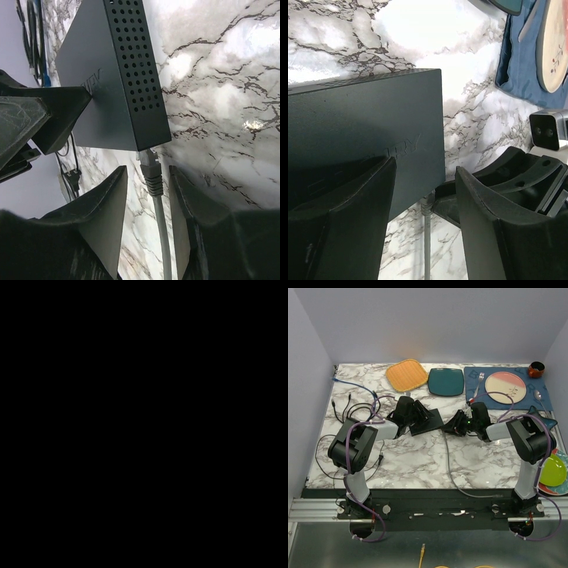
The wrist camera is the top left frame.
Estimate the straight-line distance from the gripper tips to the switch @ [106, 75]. 66 millimeters
